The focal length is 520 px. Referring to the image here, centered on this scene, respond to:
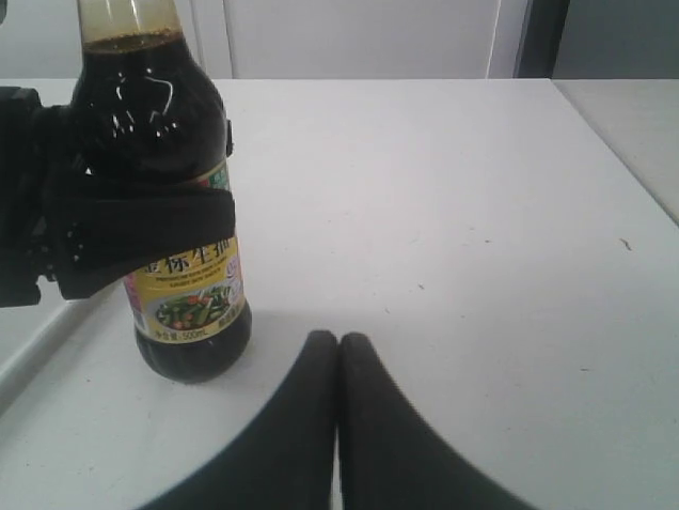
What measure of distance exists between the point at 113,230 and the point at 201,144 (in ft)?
0.158

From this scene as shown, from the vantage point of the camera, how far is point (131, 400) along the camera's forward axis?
1.004ft

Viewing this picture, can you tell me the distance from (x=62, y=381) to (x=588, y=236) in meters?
0.385

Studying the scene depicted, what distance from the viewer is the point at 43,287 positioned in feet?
1.228

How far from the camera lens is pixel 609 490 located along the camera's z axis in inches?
10.37

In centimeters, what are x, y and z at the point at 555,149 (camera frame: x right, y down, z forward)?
(21.8, -10.7, 53.2)

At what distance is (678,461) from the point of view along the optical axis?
0.899 feet

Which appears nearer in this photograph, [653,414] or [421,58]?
[653,414]

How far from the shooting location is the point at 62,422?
0.295m

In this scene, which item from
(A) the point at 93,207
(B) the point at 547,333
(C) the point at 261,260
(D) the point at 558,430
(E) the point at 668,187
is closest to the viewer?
(A) the point at 93,207

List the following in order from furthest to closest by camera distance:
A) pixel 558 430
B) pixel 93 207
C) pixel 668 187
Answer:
pixel 668 187 → pixel 558 430 → pixel 93 207

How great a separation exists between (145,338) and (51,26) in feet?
3.298

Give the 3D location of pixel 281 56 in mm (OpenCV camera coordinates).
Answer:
(-119, -405, 1060)

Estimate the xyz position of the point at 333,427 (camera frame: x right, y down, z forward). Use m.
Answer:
(-0.001, 0.030, 0.094)

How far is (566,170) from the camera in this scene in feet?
1.633

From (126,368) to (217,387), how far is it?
2.33 inches

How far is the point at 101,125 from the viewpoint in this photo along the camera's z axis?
0.657 feet

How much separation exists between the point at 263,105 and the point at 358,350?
1.850ft

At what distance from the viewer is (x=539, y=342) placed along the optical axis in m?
0.335

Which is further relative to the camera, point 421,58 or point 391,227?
point 421,58

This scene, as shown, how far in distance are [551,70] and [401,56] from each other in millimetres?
296

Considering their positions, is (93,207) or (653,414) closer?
(93,207)

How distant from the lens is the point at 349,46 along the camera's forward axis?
1.050 m
